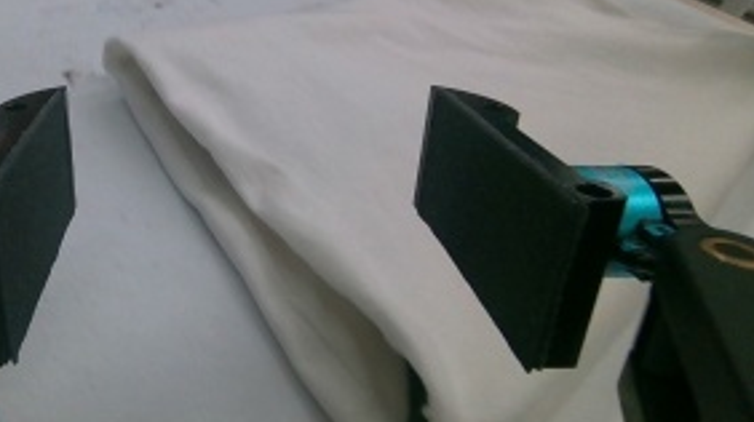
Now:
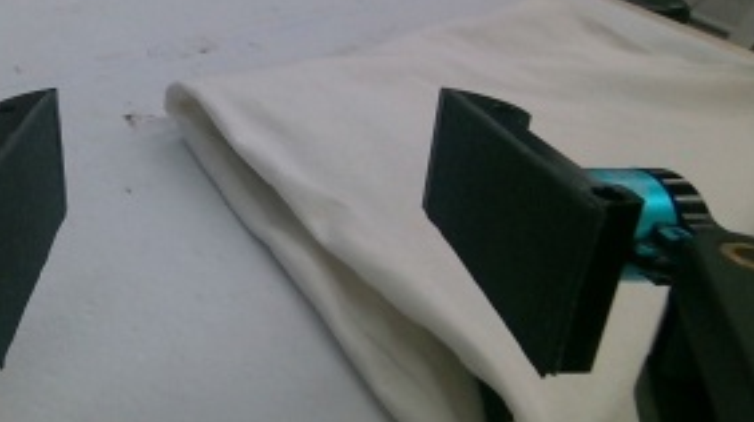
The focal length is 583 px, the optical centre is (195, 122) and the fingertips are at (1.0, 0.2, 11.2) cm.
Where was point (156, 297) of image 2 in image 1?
[72, 265]
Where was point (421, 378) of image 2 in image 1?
[345, 354]
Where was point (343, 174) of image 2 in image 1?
[287, 139]
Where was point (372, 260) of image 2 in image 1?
[305, 230]
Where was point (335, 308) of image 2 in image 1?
[263, 279]
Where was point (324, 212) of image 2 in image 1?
[259, 178]
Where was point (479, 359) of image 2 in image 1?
[402, 335]
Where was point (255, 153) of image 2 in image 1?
[190, 114]
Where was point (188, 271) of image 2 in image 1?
[110, 237]
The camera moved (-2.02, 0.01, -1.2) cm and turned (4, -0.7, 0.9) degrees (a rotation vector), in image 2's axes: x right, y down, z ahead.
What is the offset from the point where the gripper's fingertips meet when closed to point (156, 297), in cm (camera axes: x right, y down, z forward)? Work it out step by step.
Match in image 1: (72, 265)
Lens distortion: small
Without the rotation = (72, 265) rotated by (-4, 0.7, -0.9) degrees = (80, 310)
Disparity in x = 80 − 156 = -76 px
Pixels from centre = 80 − 195 = -115 px
Depth = (focal length × move right − pixels from centre × move ahead) ÷ disparity = (583 × (-2.02) − (-115) × (-1.2)) ÷ (-76) = (-1177.66 − 138) ÷ (-76) = -1315.66 ÷ (-76) = 17.3 cm
Right of the camera = (x − centre x) × depth ÷ focal length = (156 − 195) × 17.3 ÷ 583 = -1.2 cm
Down from the camera = (y − centre y) × depth ÷ focal length = (297 − 122) × 17.3 ÷ 583 = 5.2 cm
Offset = (right, down, depth) − fingertips = (-1.2, 5.2, 17.3) − (1.0, 0.2, 11.2) = (-2.2, 5.0, 6.1) cm
Between the fingers? no
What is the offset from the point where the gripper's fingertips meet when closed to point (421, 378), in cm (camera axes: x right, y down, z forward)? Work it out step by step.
Match in image 1: (345, 354)
Lens distortion: small
Without the rotation = (345, 354) rotated by (-4, 0.7, -0.9) degrees = (361, 401)
Disparity in x = 361 − 421 = -60 px
Pixels from centre = 361 − 195 = 166 px
Depth = (focal length × move right − pixels from centre × move ahead) ÷ disparity = (583 × (-2.02) − 166 × (-1.2)) ÷ (-60) = (-1177.66 − (-199.2)) ÷ (-60) = -978.46 ÷ (-60) = 16.3 cm
Right of the camera = (x − centre x) × depth ÷ focal length = (421 − 195) × 16.3 ÷ 583 = 6.3 cm
Down from the camera = (y − centre y) × depth ÷ focal length = (378 − 122) × 16.3 ÷ 583 = 7.2 cm
Offset = (right, down, depth) − fingertips = (6.3, 7.2, 16.3) − (1.0, 0.2, 11.2) = (5.3, 7.0, 5.1) cm
Between the fingers? no
